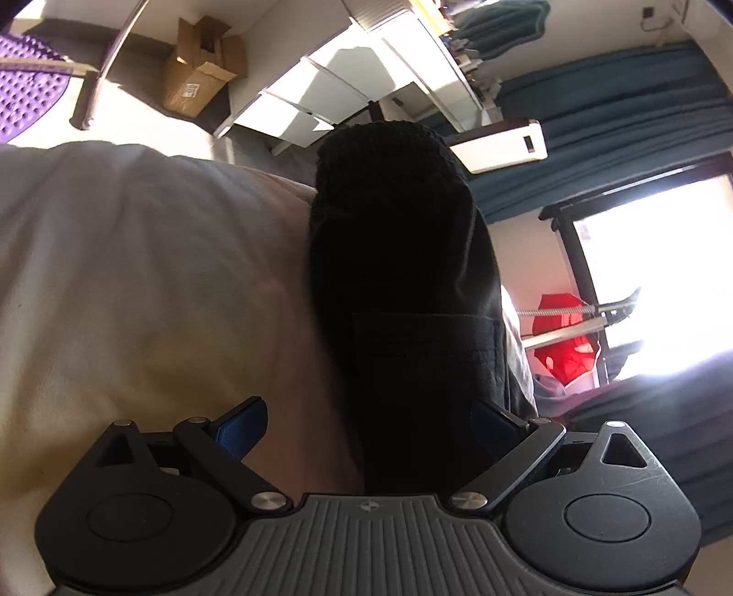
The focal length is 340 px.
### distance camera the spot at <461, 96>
approx. 1099 millimeters

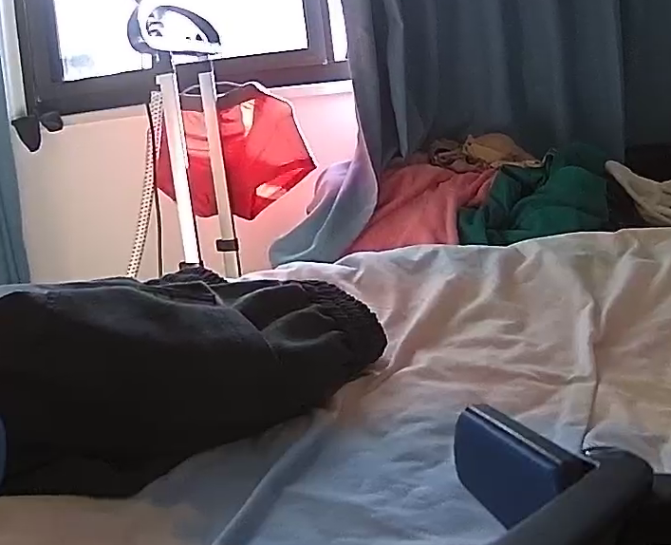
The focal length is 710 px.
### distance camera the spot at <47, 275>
approx. 1972 millimeters

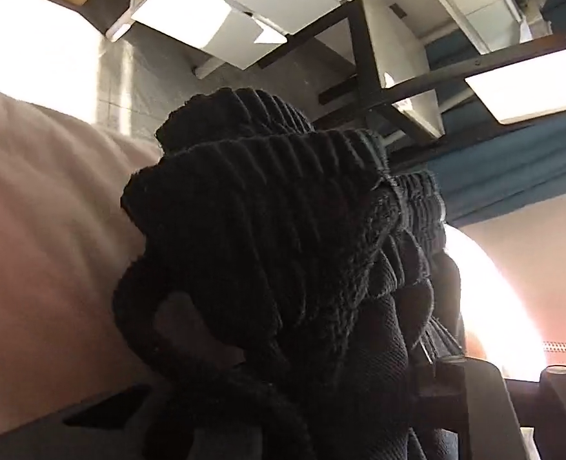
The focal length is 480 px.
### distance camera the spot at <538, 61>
approx. 931 millimeters

